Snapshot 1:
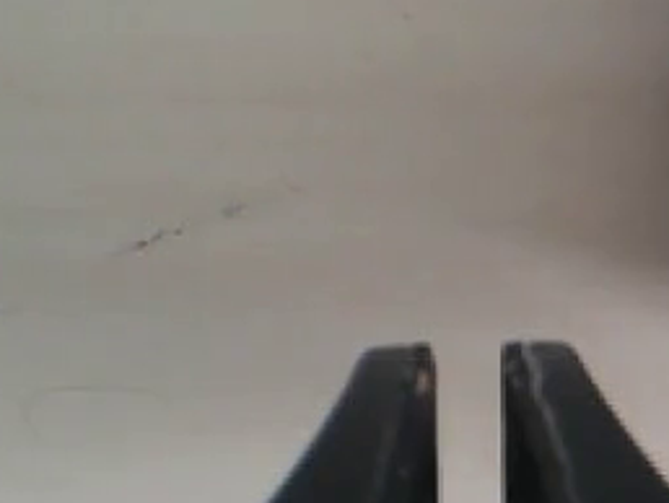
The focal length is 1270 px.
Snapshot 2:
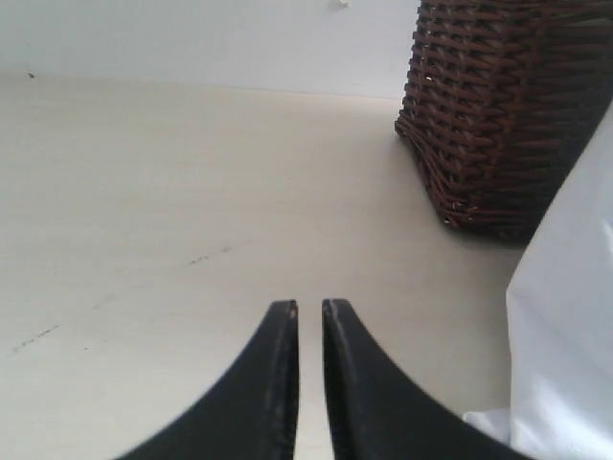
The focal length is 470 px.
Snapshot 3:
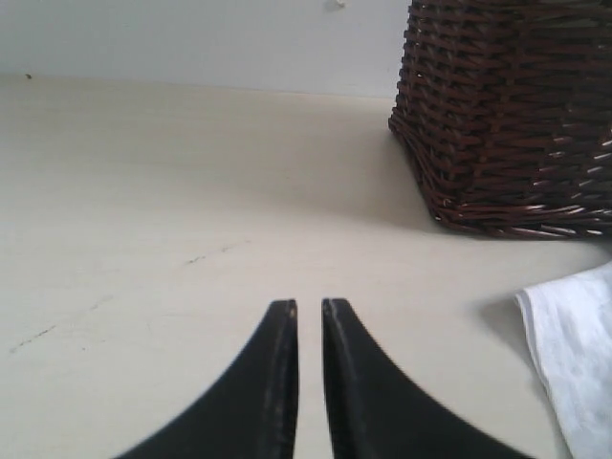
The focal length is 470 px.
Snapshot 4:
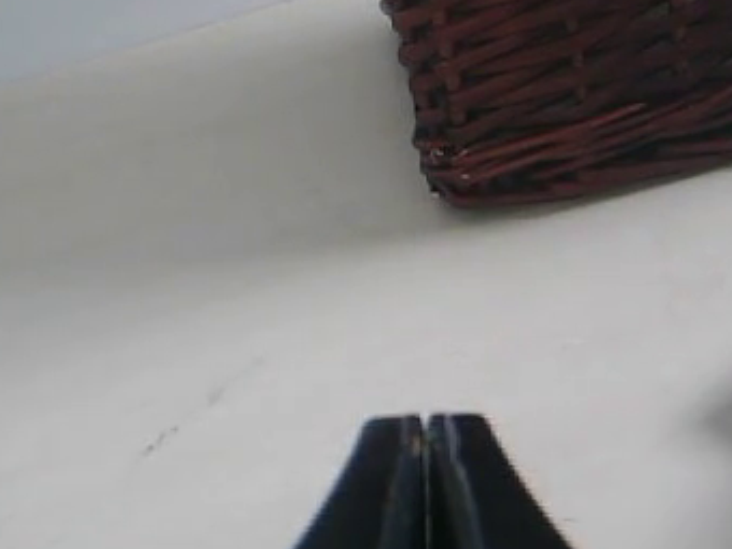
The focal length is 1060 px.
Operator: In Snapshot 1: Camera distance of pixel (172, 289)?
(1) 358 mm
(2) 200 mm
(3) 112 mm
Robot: (1) 358 mm
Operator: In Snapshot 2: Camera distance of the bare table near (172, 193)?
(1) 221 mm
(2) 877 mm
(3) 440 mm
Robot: (3) 440 mm
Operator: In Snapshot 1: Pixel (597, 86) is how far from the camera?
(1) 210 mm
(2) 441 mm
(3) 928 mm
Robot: (2) 441 mm
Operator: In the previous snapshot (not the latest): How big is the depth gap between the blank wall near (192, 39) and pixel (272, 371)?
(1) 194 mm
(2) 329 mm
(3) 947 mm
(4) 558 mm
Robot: (4) 558 mm
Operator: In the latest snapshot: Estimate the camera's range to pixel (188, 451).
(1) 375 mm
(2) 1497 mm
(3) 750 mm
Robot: (1) 375 mm
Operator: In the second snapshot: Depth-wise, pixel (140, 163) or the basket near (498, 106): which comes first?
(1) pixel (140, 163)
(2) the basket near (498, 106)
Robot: (2) the basket near (498, 106)
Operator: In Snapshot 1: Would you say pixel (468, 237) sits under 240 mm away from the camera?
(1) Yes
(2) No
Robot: (2) No
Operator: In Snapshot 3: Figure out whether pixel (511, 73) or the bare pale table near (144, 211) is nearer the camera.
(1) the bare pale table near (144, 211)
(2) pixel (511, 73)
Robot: (2) pixel (511, 73)
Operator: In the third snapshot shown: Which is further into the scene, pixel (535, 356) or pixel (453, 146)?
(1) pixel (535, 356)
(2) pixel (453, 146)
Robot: (2) pixel (453, 146)
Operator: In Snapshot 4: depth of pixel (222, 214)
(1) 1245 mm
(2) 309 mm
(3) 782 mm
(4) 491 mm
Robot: (4) 491 mm
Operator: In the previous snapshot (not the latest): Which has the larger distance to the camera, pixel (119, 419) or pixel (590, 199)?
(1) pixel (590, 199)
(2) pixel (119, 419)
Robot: (1) pixel (590, 199)
